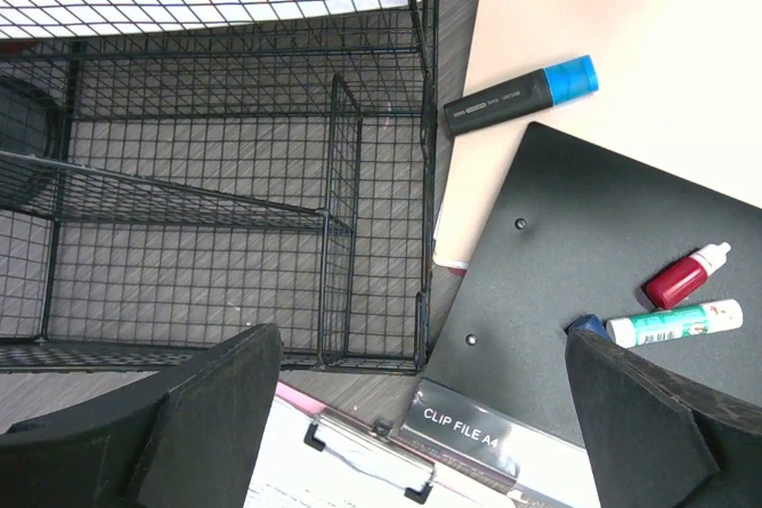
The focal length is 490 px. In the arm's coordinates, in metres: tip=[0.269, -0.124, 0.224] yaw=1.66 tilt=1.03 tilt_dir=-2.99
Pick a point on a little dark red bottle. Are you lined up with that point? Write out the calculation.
Little dark red bottle: at (687, 274)
Spot straight below the gripper: (451, 344)
Error right in the picture ~ 0.154 m
Error up in the picture ~ 0.044 m
Picture right, in the arm's axes = (cos(yaw), sin(yaw)) = (cos(1.66), sin(1.66)) = (-0.089, 0.996)
Picture up, in the arm's axes = (-sin(yaw), cos(yaw)) = (-0.996, -0.089)
Move = error right * picture right + error up * picture up = 0.154 * (-0.089, 0.996) + 0.044 * (-0.996, -0.089) = (-0.058, 0.149) m
New position = tip + move = (0.269, -0.124) + (-0.058, 0.149) = (0.211, 0.025) m
Distance to move = sqrt((-0.058)**2 + 0.149**2) = 0.160 m
Lined up (within 0.02 m)? 0.160 >= 0.02, so no
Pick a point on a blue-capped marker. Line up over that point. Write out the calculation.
Blue-capped marker: at (562, 82)
Spot straight below the gripper: (451, 344)
Error right in the picture ~ 0.078 m
Error up in the picture ~ 0.176 m
Picture right, in the arm's axes = (cos(yaw), sin(yaw)) = (cos(1.66), sin(1.66)) = (-0.089, 0.996)
Picture up, in the arm's axes = (-sin(yaw), cos(yaw)) = (-0.996, -0.089)
Move = error right * picture right + error up * picture up = 0.078 * (-0.089, 0.996) + 0.176 * (-0.996, -0.089) = (-0.182, 0.062) m
New position = tip + move = (0.269, -0.124) + (-0.182, 0.062) = (0.087, -0.062) m
Distance to move = sqrt((-0.182)**2 + 0.062**2) = 0.192 m
Lined up to begin with (within 0.02 m)? 0.192 >= 0.02, so no
